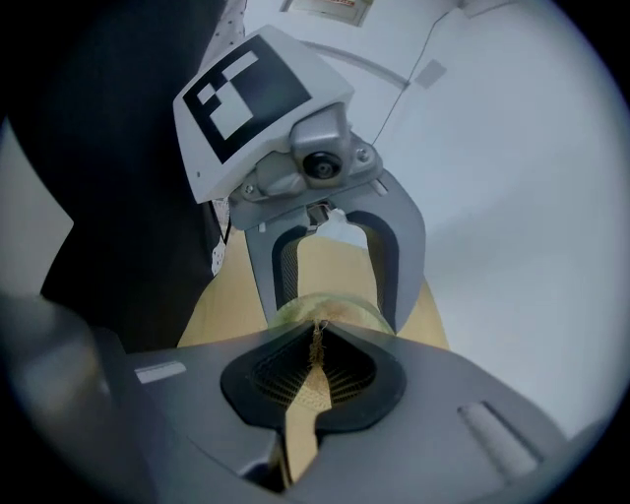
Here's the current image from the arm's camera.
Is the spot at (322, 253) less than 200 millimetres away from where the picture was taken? no
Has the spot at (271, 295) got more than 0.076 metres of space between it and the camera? yes
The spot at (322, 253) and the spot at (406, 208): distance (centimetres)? They're about 31.4 centimetres apart.
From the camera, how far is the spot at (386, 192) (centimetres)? Around 9.6 centimetres.
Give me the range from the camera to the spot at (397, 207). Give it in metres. 0.096 metres.
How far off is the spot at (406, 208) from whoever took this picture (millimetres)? Roughly 95 millimetres.
